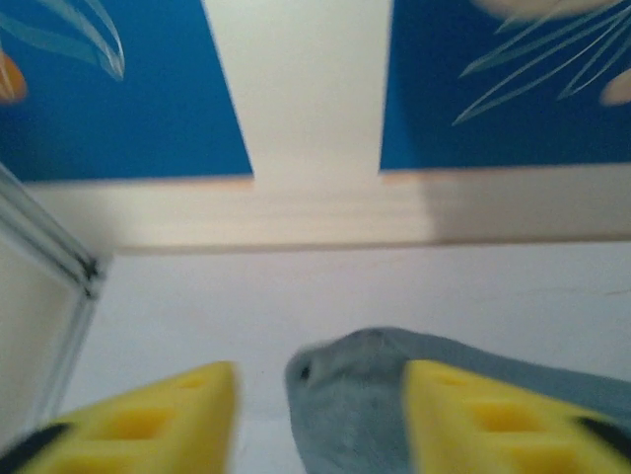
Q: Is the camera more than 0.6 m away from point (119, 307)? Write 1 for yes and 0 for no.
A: 0
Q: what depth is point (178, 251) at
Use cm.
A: Approximately 49.6 cm.
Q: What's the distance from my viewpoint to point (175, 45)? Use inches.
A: 10.9 in from the camera.
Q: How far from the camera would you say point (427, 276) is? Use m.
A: 0.449 m.
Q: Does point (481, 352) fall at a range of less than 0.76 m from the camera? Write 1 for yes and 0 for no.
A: 1
